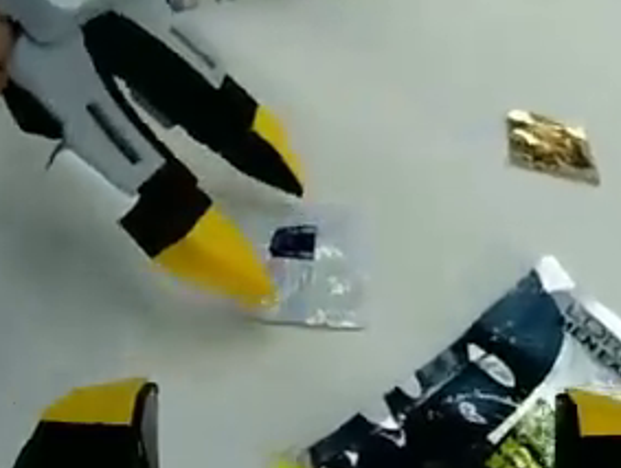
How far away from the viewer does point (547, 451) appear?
0.478 feet

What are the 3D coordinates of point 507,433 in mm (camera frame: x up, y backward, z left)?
(-78, -153, -72)

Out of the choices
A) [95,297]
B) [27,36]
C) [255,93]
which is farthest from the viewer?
[255,93]

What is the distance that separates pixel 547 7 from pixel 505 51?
0.199m

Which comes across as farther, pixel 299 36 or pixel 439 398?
pixel 299 36

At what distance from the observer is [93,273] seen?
0.213 meters

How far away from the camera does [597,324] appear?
182 mm

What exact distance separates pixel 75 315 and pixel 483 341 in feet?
0.598

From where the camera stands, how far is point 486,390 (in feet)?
0.547

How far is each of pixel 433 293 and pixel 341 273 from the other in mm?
43

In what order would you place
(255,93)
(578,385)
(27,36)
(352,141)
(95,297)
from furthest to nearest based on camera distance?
(255,93) → (352,141) → (95,297) → (578,385) → (27,36)

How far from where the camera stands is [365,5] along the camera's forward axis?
0.453 m

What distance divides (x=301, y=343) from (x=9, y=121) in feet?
0.968

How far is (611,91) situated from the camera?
34.4 cm

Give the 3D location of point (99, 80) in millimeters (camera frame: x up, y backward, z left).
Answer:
(51, -143, 74)

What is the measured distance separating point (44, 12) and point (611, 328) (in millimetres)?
256

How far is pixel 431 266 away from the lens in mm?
216

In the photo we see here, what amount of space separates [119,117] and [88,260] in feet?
0.335

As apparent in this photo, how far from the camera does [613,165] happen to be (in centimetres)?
26.9

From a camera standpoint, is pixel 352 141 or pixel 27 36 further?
pixel 352 141

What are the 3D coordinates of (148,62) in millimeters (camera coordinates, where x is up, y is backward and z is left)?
(70, -179, 70)

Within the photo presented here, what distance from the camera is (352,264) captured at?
8.59 inches

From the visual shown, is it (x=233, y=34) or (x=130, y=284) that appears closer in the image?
(x=130, y=284)
